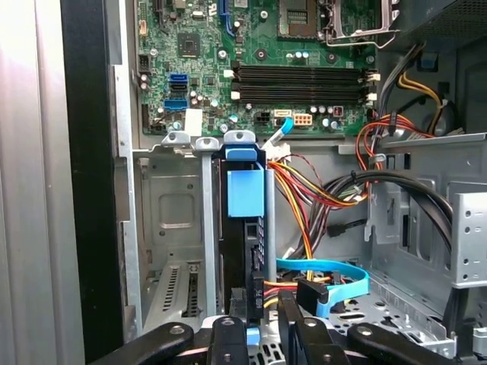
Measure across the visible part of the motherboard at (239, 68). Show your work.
Real size: about 23.9 cm
Edges: (138, 68), (373, 68)
Apparent size = 373 - 138 = 235 px
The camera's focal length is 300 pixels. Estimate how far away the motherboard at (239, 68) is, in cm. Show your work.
Depth = focal length * real size / apparent size = 300 * 23.9 / 235 = 30.5 cm
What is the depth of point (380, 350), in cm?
9.6
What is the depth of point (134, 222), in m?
0.153
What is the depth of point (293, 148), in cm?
32.7
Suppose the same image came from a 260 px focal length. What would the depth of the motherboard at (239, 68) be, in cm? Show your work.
Depth = focal length * real size / apparent size = 260 * 23.9 / 235 = 26.4 cm
